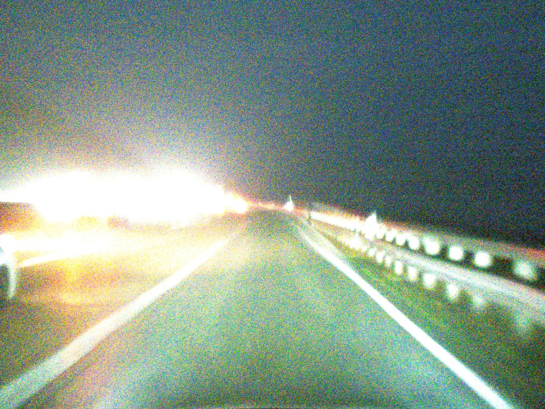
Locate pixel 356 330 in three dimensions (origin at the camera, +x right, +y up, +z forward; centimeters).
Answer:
(104, -148, 680)

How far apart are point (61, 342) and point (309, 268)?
796 centimetres

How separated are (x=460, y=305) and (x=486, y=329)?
181 centimetres

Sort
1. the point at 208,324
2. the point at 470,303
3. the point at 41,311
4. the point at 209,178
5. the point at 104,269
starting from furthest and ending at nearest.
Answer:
the point at 209,178 > the point at 104,269 > the point at 470,303 > the point at 41,311 > the point at 208,324

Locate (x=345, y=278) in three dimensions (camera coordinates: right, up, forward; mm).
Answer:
(1532, -1482, 11590)

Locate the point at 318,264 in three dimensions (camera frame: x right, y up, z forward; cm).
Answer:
(120, -147, 1419)

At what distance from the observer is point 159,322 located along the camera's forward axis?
6983 millimetres

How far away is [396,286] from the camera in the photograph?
11073mm

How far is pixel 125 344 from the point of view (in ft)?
19.4

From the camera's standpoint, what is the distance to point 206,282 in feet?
34.1

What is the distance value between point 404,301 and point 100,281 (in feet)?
18.0

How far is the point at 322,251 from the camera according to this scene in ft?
60.9

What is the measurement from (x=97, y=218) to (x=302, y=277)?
15.4 metres

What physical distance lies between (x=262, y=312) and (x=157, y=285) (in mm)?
2945

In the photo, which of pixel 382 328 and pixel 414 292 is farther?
pixel 414 292

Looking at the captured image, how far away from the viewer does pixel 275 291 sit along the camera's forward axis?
972cm

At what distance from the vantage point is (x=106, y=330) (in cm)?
638

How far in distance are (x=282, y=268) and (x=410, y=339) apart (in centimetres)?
672

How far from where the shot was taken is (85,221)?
24.2 metres

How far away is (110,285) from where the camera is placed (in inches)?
384

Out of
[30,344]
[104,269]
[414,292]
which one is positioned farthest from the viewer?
[104,269]

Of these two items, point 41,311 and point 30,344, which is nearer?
point 30,344

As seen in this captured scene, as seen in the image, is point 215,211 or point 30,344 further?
point 215,211
